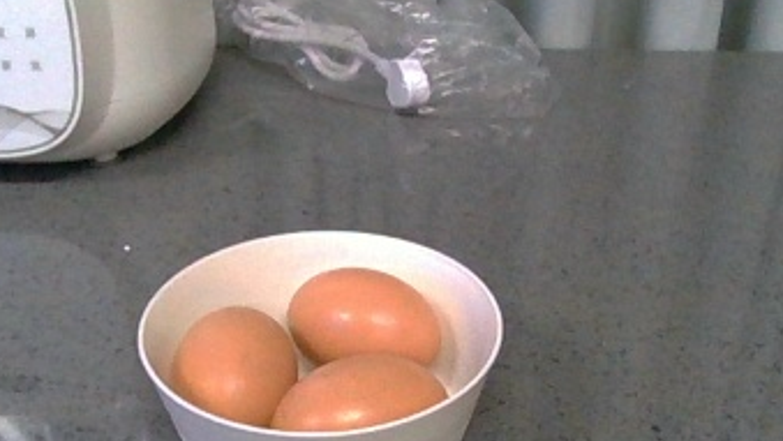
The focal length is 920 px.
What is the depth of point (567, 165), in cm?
52.5
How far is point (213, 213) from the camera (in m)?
0.470
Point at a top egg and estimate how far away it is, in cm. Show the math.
Position in the image: (354, 310)
Edges: (287, 316), (437, 316)
Apparent size = 437 − 287 = 150 px
True size ≈ 5.4 cm
Distance = focal length × true size ÷ apparent size = 920 × 5.4 ÷ 150 = 33.1 cm
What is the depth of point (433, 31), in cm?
58.0
